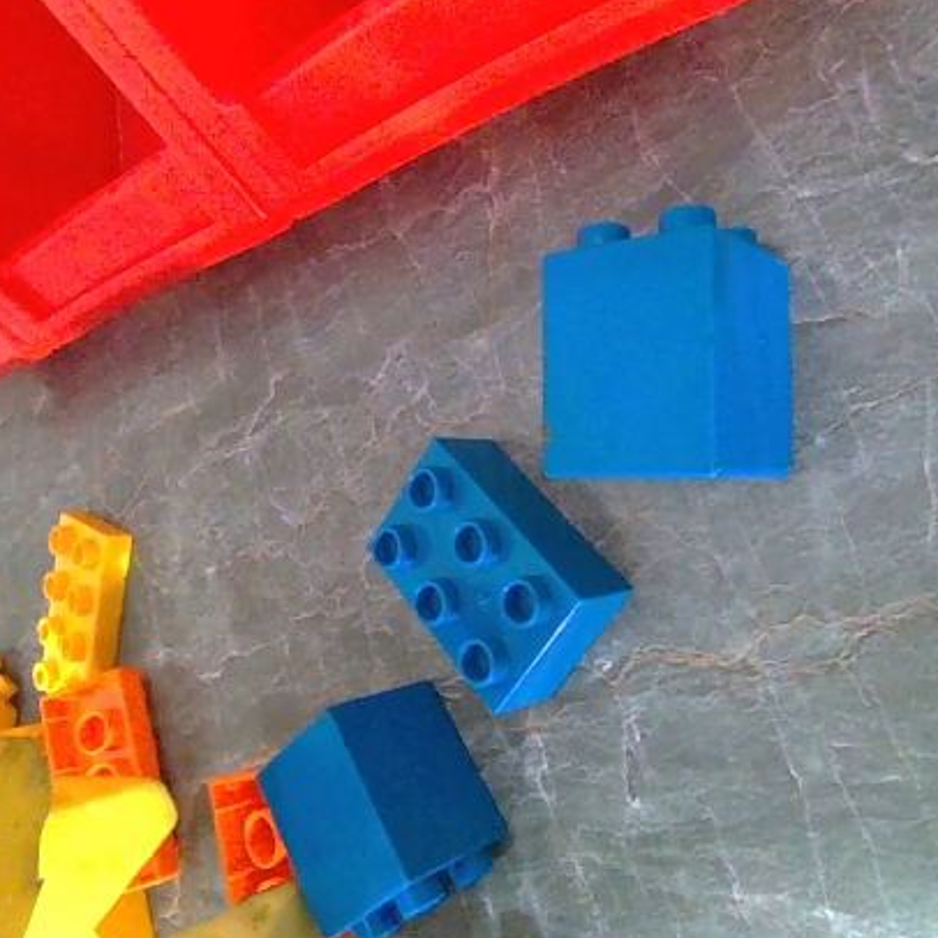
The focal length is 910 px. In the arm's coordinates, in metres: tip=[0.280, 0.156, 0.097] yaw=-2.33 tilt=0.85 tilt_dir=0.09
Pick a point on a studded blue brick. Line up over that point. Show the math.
Studded blue brick: at (516, 594)
Where the gripper would land: (812, 669)
Error right in the image ~ -0.049 m
Error up in the image ~ 0.011 m
Image right, in the arm's axes = (cos(yaw), sin(yaw)) = (cos(-2.33), sin(-2.33)) = (-0.688, -0.725)
Image up, in the arm's axes = (-sin(yaw), cos(yaw)) = (0.725, -0.688)
Move = error right * image right + error up * image up = -0.049 * (-0.688, -0.725) + 0.011 * (0.725, -0.688) = (0.042, 0.028) m
New position = tip + move = (0.280, 0.156) + (0.042, 0.028) = (0.322, 0.184) m
Distance to move = sqrt(0.042**2 + 0.028**2) = 0.050 m
Lined up before the move (within 0.02 m)? 0.050 >= 0.02, so no
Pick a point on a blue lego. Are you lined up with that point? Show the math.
Blue lego: at (668, 322)
Where the gripper would land: (812, 669)
Error right in the image ~ -0.008 m
Error up in the image ~ 0.057 m
Image right, in the arm's axes = (cos(yaw), sin(yaw)) = (cos(-2.33), sin(-2.33)) = (-0.688, -0.725)
Image up, in the arm's axes = (-sin(yaw), cos(yaw)) = (0.725, -0.688)
Move = error right * image right + error up * image up = -0.008 * (-0.688, -0.725) + 0.057 * (0.725, -0.688) = (0.047, -0.033) m
New position = tip + move = (0.280, 0.156) + (0.047, -0.033) = (0.327, 0.123) m
Distance to move = sqrt(0.047**2 + (-0.033)**2) = 0.057 m
Lined up (within 0.02 m)? 0.057 >= 0.02, so no
